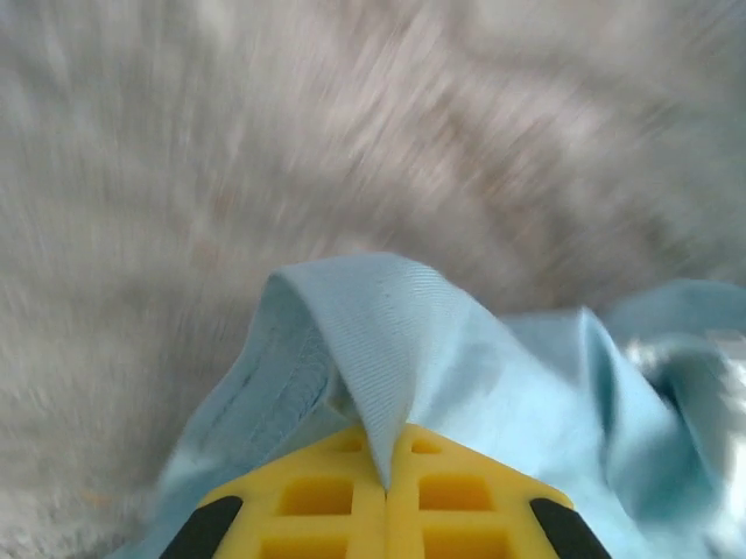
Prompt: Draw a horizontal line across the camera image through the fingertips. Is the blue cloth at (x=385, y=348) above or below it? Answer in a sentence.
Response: The blue cloth at (x=385, y=348) appears above the fingertips in the camera image.

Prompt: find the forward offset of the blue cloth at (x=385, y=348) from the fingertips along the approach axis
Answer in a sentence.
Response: The remaining forward travel before the fingers are even with the blue cloth at (x=385, y=348) is 7 millimetres.

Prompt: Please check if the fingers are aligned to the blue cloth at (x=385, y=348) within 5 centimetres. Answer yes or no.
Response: Yes.

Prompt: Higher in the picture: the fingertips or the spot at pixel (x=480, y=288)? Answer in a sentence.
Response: In the picture, the spot at pixel (x=480, y=288) appears higher than the fingertips.

